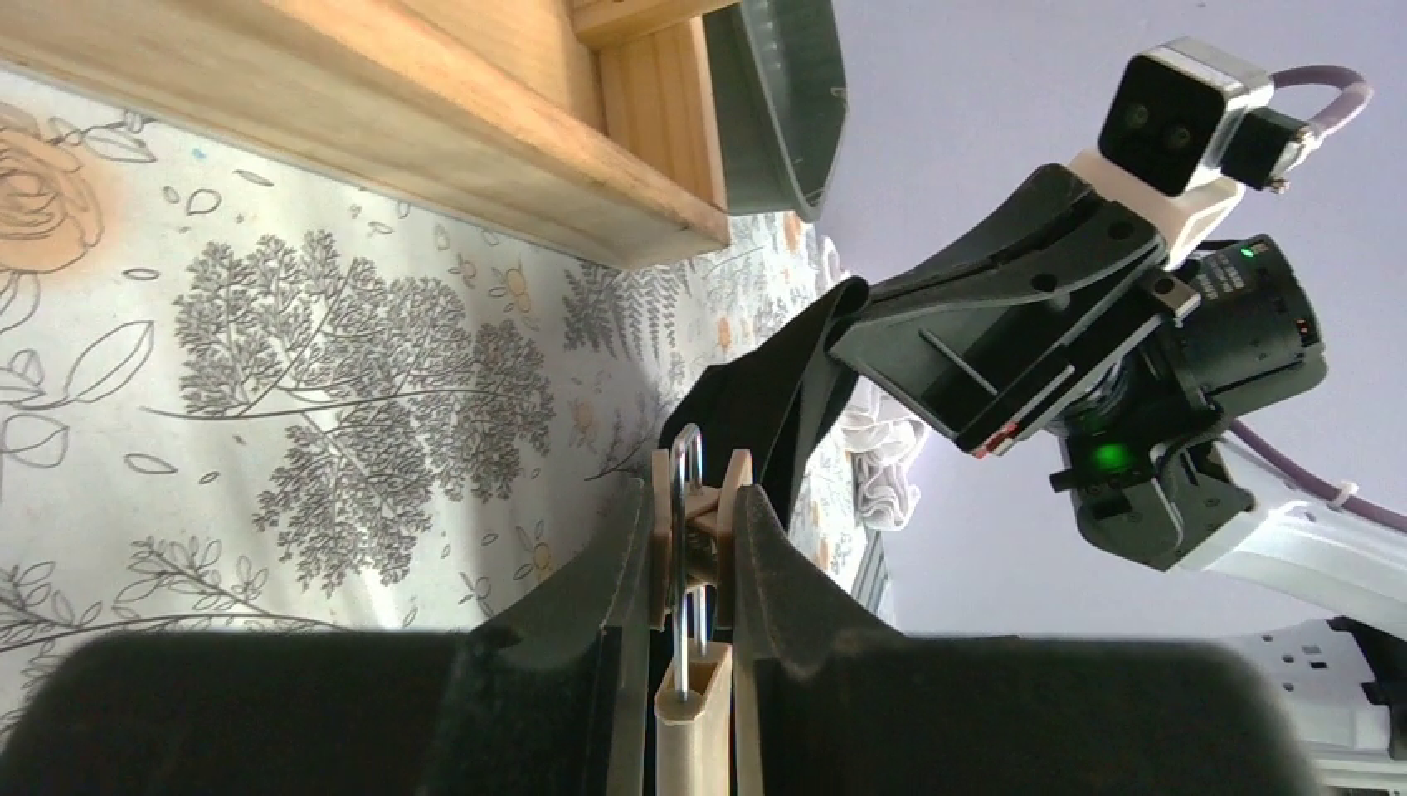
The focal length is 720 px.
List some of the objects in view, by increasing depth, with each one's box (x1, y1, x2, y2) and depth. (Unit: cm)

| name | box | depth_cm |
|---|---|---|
| white cloth | [0, 65, 866, 746] | 15.3 |
| wooden box | [0, 0, 728, 267] | 20.0 |
| dark green container | [705, 0, 846, 222] | 65.2 |

